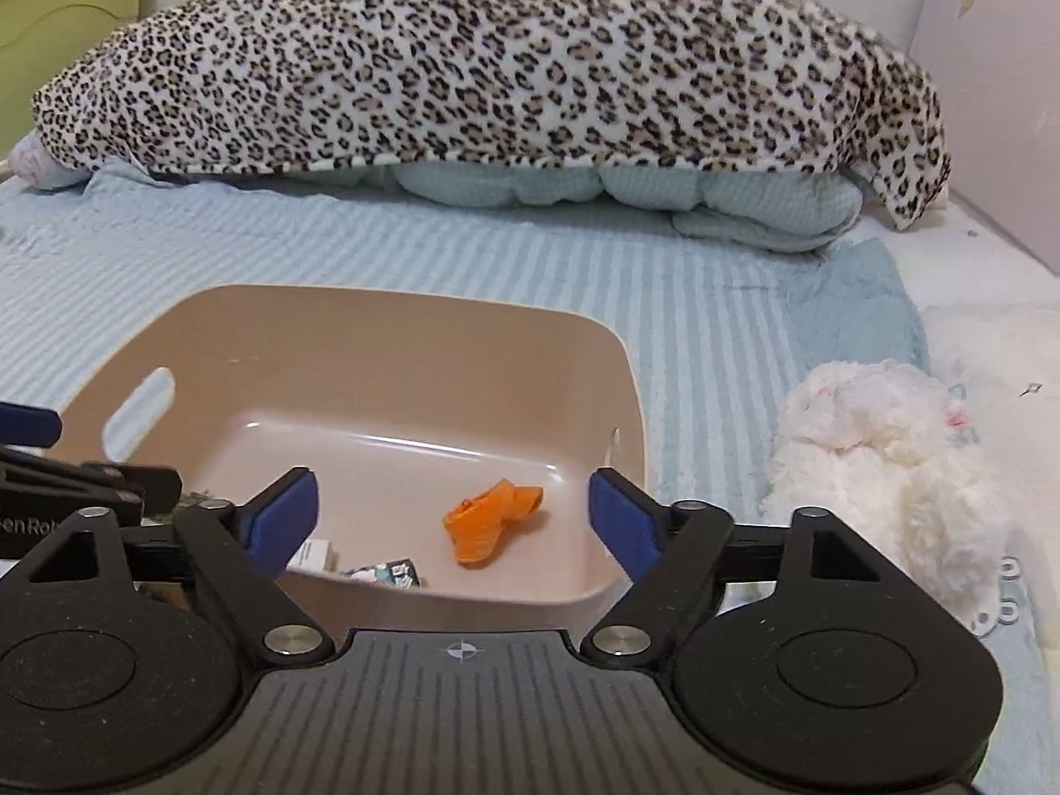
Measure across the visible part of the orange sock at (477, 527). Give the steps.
Real size: about 5.7 cm
Opposite edges: (453, 553), (518, 485)
Size in the image = sqrt((518 - 453)^2 + (553 - 485)^2) = 94 px
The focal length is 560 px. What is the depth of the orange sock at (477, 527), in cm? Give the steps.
Depth = focal length * real size / size in the image = 560 * 5.7 / 94 = 34.0 cm
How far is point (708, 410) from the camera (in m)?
0.428
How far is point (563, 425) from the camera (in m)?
0.362
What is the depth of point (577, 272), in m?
0.623
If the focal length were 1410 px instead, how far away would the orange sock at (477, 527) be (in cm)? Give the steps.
Depth = focal length * real size / size in the image = 1410 * 5.7 / 94 = 85.5 cm
